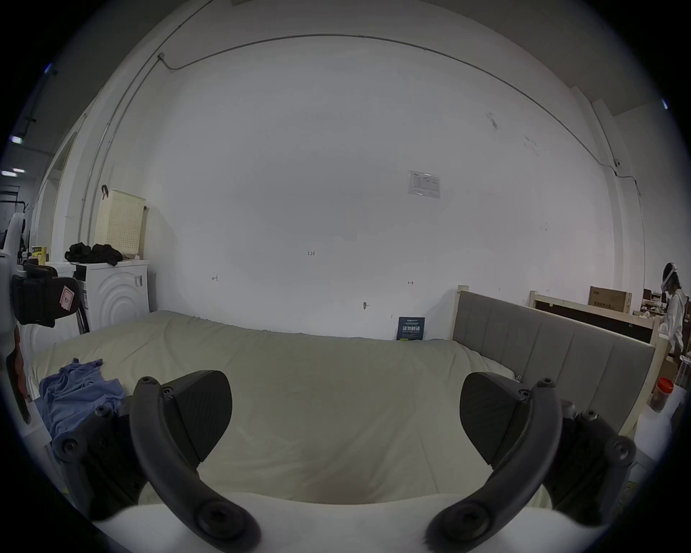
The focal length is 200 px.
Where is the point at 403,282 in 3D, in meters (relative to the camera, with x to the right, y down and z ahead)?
(0.346, 0.036, 1.201)

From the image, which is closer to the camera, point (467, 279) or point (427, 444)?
point (427, 444)

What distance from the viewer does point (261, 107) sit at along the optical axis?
108.4 centimetres

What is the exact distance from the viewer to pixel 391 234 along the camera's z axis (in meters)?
1.179

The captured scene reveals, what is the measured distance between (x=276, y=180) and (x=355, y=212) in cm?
53.0

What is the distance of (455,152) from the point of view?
114.4cm

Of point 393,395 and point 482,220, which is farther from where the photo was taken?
point 482,220

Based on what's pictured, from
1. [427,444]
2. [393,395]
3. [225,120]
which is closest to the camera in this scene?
[427,444]

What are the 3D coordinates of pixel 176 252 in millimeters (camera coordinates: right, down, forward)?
(-1216, -175, 1138)

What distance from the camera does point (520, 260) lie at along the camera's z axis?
3.972 ft

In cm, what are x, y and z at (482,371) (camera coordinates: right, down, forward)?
(55.9, 38.4, 65.5)

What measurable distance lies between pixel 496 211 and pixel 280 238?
1.507 metres

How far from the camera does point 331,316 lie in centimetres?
119.7

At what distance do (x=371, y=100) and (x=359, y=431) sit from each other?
1797 mm

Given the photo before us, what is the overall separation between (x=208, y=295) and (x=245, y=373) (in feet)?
2.651

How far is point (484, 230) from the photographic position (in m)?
1.190

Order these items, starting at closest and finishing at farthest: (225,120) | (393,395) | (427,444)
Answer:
(427,444)
(393,395)
(225,120)

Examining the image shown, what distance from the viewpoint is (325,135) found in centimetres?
112.1

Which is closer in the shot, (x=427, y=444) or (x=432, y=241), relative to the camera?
(x=427, y=444)

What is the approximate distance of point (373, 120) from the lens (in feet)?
3.666

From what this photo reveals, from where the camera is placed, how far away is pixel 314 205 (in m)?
1.152

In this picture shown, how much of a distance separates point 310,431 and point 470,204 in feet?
4.912

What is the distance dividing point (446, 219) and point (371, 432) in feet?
4.034
